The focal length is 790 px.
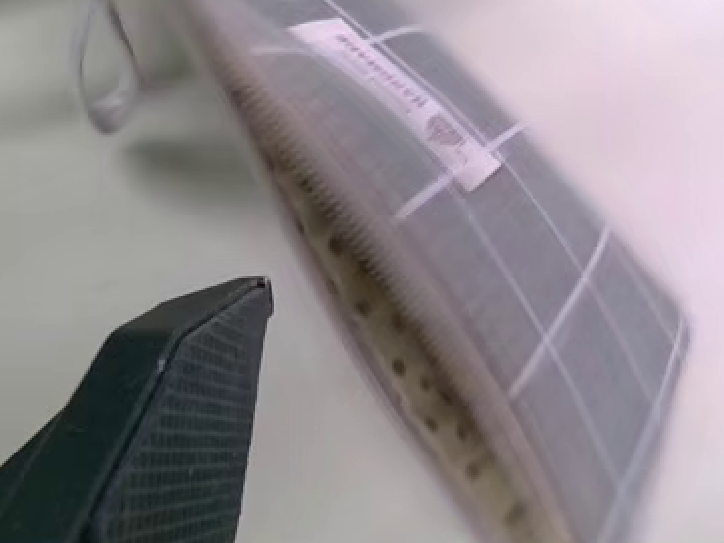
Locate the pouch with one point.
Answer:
(470, 249)

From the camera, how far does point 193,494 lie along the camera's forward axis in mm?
78

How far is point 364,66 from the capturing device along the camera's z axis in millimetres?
169

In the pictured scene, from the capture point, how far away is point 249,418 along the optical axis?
9.9 cm

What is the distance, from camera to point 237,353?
0.094 meters

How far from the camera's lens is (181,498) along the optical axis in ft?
0.246

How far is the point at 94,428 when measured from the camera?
68mm

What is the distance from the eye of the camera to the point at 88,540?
0.060 m
